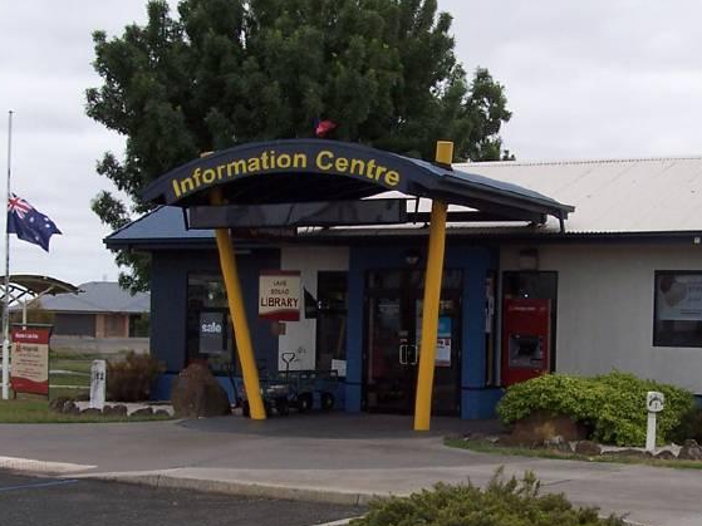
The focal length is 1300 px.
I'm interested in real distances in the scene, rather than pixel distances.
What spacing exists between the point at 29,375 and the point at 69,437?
309 inches

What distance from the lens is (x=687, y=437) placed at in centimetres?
1911

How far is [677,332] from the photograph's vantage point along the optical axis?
21112 mm

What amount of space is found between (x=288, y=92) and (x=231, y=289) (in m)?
14.1

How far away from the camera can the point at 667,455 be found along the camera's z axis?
57.3 ft

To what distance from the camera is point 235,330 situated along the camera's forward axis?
2276 centimetres

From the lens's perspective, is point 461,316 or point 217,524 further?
point 461,316

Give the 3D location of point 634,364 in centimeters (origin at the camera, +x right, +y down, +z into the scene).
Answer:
(472, 169, 2136)

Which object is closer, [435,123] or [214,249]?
[214,249]

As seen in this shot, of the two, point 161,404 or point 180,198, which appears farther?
point 161,404

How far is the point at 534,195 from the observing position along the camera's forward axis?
20.3m

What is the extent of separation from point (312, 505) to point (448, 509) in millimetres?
3872

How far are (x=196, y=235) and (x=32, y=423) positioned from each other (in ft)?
18.0

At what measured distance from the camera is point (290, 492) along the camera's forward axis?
13.9 metres

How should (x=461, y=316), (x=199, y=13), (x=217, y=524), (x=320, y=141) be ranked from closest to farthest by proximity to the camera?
(x=217, y=524) < (x=320, y=141) < (x=461, y=316) < (x=199, y=13)

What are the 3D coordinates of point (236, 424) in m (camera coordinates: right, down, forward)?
(-1.89, 2.69, 21.76)

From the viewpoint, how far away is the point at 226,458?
1717cm

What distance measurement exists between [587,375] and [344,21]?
1811cm

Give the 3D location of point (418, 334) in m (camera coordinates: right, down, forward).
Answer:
(1.21, 1.28, 23.34)

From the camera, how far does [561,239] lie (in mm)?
21659

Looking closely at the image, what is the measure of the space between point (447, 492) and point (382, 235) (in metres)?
12.9

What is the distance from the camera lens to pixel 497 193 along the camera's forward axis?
19232mm

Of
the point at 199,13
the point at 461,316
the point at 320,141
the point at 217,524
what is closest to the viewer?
the point at 217,524
